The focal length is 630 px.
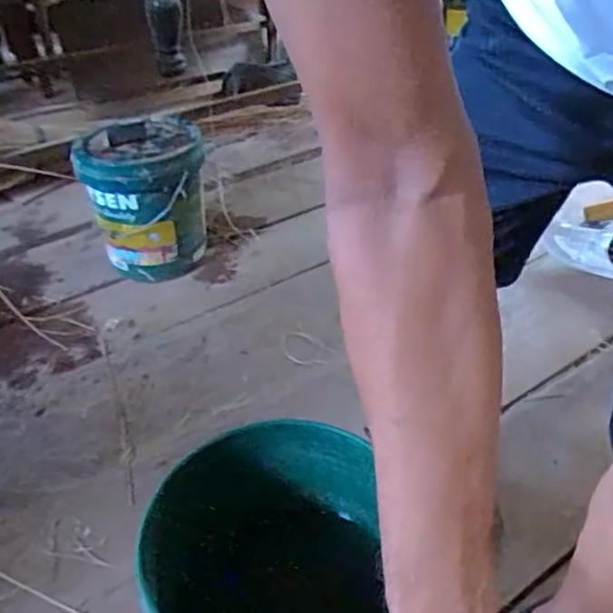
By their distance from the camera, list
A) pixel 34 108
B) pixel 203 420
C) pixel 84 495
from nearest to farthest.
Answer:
pixel 84 495 → pixel 203 420 → pixel 34 108

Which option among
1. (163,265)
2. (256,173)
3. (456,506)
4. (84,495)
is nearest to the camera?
(456,506)

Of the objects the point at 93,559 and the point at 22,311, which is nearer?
the point at 93,559

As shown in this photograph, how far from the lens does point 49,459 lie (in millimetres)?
1127

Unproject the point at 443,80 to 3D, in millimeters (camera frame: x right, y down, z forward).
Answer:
(66, -109, 301)

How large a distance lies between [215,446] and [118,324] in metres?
0.773

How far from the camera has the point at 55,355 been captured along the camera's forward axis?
132.7 cm

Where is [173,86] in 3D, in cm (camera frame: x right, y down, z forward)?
(-50.4, -83.4, 237.4)

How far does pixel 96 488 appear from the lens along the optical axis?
1.067 m

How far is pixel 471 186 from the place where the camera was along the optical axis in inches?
12.89

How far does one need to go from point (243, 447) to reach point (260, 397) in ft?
1.595

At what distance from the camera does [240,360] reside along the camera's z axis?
1324 mm

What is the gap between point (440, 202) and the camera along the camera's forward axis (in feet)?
1.045

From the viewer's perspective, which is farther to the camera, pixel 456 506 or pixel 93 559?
pixel 93 559

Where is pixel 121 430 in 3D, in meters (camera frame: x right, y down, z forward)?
(-0.345, 0.231, 1.166)

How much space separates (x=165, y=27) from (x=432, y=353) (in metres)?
1.364

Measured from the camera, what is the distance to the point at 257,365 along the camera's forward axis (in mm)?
1301

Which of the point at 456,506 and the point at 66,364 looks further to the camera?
the point at 66,364

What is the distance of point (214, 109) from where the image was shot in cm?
225.6

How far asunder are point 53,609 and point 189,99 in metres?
1.874

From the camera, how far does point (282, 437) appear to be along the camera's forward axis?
2.509 ft

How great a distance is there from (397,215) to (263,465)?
19.52 inches

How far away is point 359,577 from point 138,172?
969mm
